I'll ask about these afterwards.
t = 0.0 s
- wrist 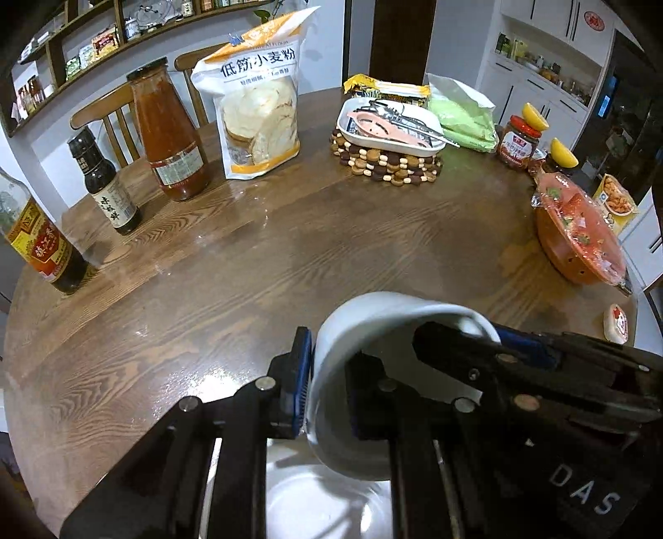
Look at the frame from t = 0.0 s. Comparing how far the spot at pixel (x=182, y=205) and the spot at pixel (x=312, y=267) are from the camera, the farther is the spot at pixel (x=182, y=205).
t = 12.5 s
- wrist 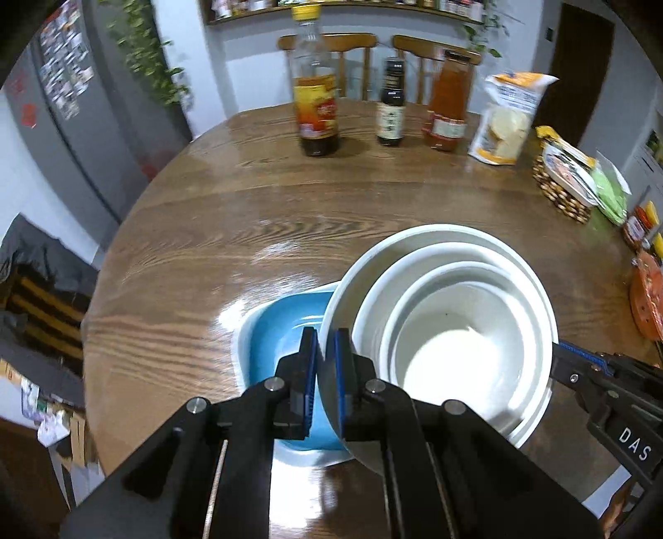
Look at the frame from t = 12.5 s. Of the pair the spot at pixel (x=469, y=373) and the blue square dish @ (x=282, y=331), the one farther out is the blue square dish @ (x=282, y=331).
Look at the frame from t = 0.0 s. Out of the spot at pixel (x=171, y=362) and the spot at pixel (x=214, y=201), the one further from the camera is the spot at pixel (x=214, y=201).
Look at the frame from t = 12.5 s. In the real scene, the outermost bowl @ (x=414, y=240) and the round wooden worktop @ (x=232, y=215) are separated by 26 cm, point to point.
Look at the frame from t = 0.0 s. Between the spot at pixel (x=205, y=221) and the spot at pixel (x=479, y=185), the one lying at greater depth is the spot at pixel (x=479, y=185).
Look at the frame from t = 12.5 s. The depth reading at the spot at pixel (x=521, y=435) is 8 cm.
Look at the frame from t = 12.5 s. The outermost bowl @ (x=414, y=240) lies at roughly 13 cm from the camera.
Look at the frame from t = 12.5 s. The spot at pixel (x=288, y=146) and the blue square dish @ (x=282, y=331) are 32 cm apart.
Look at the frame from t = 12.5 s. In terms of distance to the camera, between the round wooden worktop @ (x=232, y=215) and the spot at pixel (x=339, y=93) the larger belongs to the spot at pixel (x=339, y=93).
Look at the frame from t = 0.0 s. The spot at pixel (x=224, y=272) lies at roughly 22 cm from the camera.
